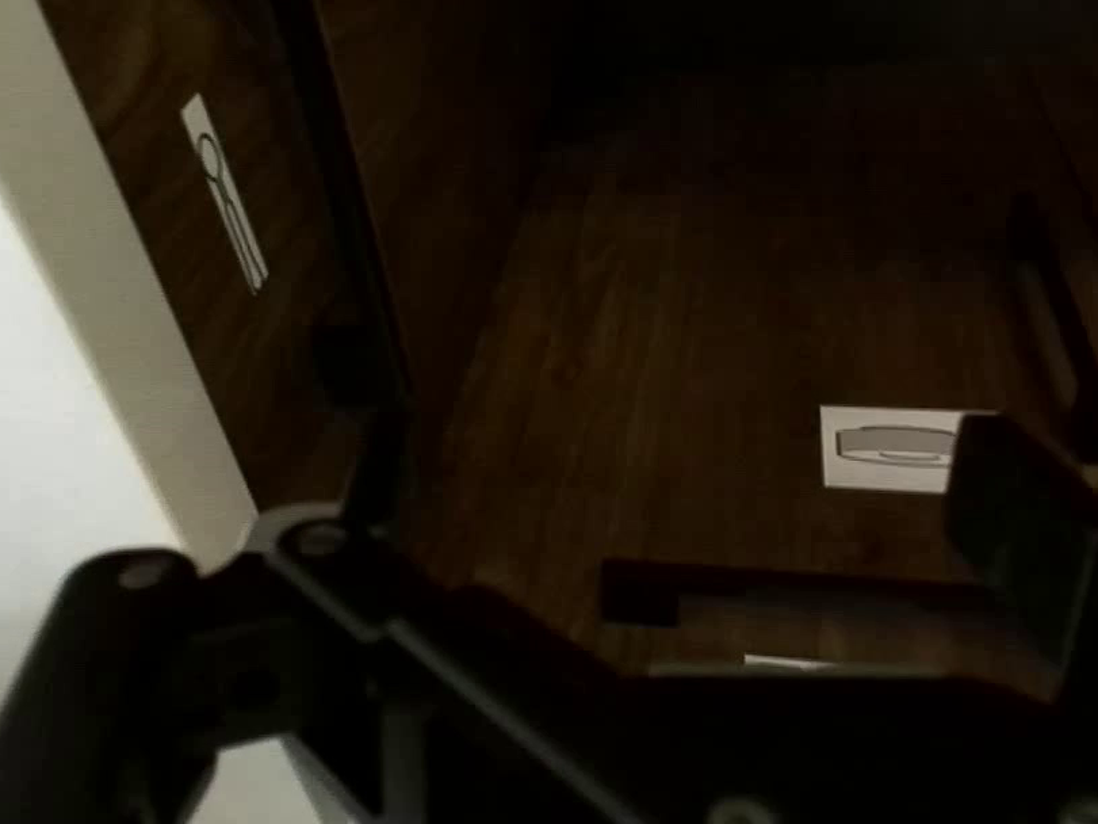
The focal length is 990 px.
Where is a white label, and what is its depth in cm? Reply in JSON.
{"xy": [194, 114], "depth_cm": 30.8}
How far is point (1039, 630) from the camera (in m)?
0.134
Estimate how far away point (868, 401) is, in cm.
57.8
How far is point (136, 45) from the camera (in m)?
0.278
